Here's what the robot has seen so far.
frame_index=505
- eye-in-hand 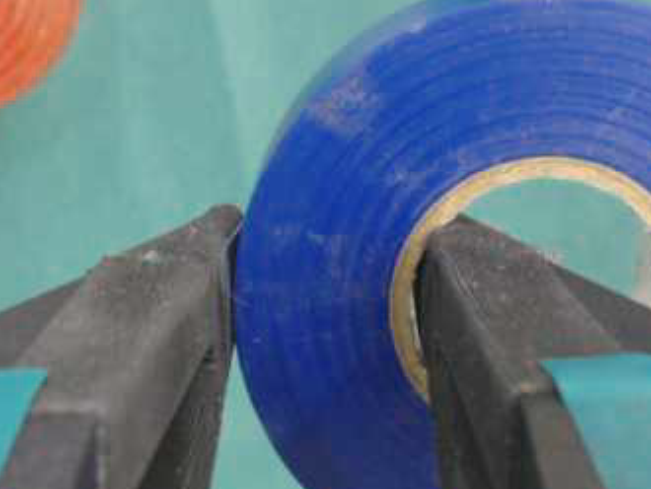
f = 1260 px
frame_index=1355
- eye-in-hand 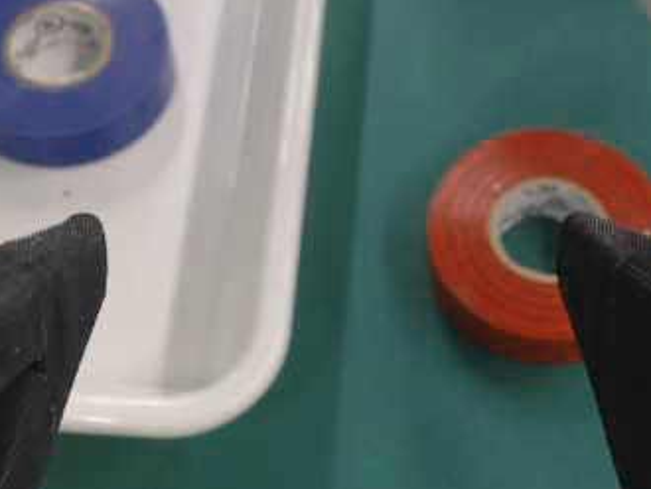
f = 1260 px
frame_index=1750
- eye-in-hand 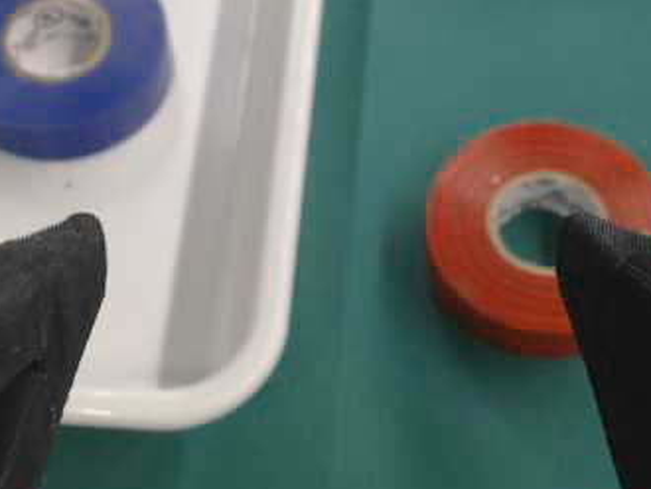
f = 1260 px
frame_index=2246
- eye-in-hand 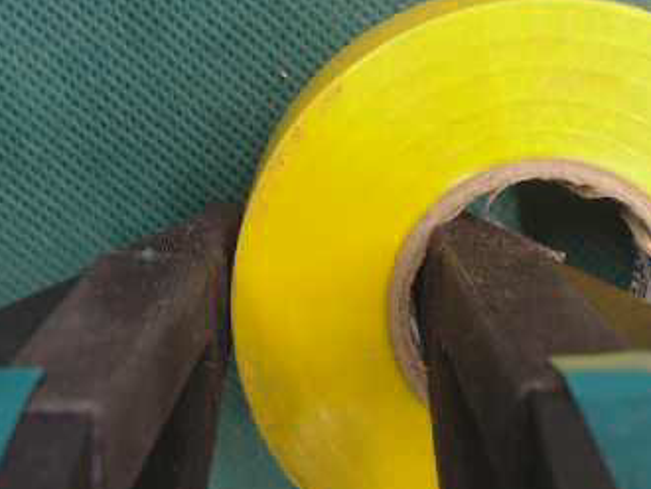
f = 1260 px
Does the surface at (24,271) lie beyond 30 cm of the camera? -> No
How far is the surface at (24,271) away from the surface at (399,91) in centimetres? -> About 5.0 cm
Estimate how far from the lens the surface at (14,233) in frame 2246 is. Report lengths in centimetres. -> About 16.5 cm
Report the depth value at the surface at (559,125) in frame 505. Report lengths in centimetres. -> About 12.2 cm
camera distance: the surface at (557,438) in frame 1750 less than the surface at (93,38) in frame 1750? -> Yes
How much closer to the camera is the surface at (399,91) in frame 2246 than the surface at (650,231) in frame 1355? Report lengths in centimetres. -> 26.1 cm
